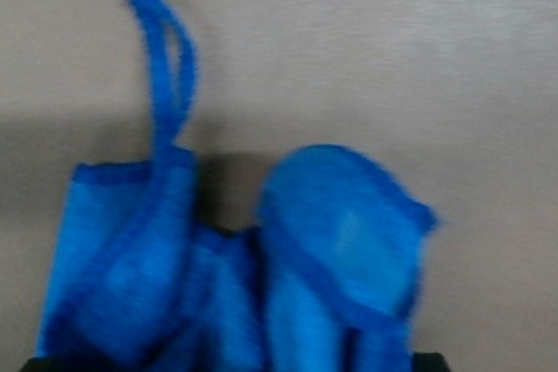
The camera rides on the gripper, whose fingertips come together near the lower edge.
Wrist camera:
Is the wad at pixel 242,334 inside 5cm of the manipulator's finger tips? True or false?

true

